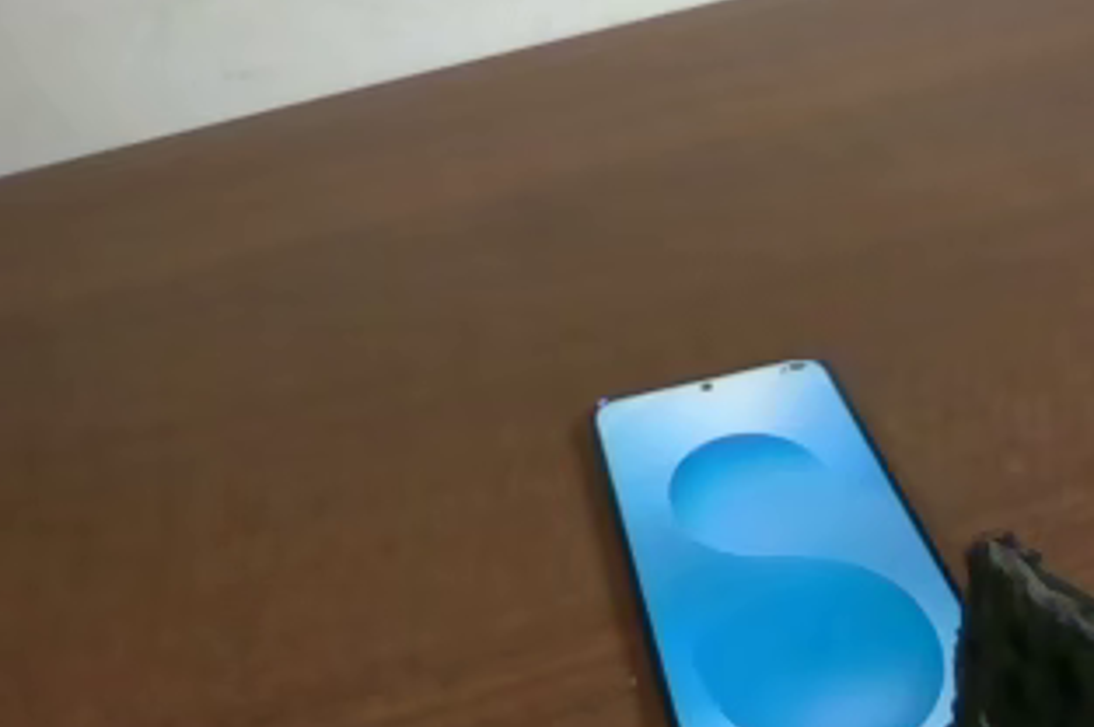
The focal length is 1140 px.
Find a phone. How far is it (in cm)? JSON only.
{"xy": [802, 602], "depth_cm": 28.3}
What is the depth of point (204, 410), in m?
0.410
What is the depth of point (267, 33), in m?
0.611
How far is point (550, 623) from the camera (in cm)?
29.9
